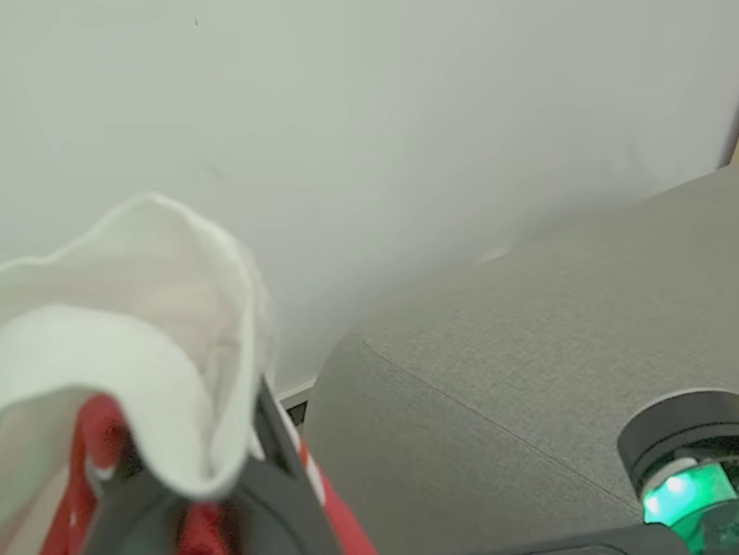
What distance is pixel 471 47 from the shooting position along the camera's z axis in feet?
3.290

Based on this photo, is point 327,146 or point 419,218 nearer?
point 327,146

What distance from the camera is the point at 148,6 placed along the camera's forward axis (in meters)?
0.640

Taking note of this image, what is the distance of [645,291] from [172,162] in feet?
1.624

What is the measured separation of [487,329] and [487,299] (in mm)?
56

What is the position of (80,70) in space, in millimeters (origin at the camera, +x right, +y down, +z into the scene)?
(-276, -205, 609)

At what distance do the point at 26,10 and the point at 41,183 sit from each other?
0.530 feet

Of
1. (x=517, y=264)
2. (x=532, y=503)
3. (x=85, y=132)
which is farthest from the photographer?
(x=517, y=264)

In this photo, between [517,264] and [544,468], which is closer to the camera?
[544,468]

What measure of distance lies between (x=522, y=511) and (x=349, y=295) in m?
0.522

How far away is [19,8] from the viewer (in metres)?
0.550

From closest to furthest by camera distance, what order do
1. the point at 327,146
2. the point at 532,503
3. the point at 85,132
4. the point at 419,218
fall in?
the point at 532,503
the point at 85,132
the point at 327,146
the point at 419,218

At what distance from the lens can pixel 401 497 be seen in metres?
0.615

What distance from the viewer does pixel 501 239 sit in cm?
124.5

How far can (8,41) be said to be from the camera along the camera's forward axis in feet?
1.808

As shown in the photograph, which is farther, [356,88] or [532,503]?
[356,88]

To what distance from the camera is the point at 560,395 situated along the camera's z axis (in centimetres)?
57.9

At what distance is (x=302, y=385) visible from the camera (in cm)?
102.1

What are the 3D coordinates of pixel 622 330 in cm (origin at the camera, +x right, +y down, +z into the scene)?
(21.8, 4.9, 65.3)

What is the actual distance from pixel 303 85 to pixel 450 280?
0.293 metres

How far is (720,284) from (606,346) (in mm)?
174

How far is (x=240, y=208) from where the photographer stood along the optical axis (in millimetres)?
806

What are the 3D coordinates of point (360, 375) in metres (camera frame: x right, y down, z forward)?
(-0.009, 0.095, 0.656)
